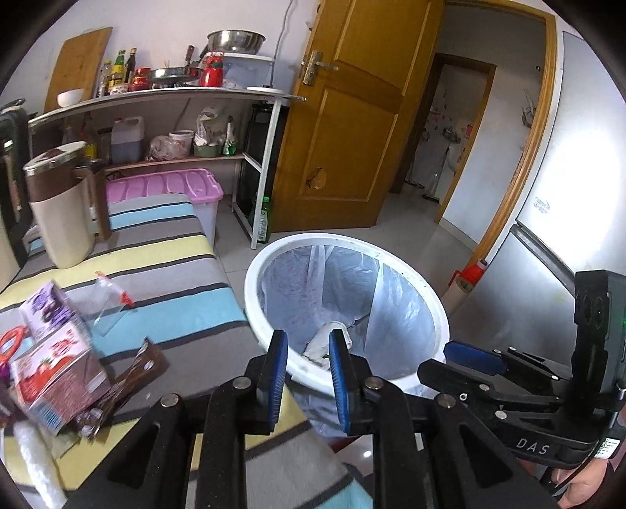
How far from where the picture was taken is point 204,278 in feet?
0.76

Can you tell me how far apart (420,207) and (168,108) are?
2.67 m

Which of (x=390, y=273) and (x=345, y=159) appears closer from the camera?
(x=390, y=273)

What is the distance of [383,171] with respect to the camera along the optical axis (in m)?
1.37

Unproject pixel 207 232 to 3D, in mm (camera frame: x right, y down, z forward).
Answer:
(-407, -163, 885)

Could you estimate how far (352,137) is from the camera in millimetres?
1115

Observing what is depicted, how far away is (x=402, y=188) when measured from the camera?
2.76 m

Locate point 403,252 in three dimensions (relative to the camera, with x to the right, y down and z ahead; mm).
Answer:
(626, -140, 1531)

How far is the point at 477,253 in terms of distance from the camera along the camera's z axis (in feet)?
3.35

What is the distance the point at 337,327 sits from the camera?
375mm

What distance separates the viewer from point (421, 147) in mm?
2581

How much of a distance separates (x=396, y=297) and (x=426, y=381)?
216 millimetres

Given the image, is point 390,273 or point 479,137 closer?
point 390,273

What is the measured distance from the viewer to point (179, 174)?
2.931 feet

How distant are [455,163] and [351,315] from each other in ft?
11.86

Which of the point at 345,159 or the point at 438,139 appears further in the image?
the point at 438,139

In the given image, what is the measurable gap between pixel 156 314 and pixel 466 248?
8.203 feet
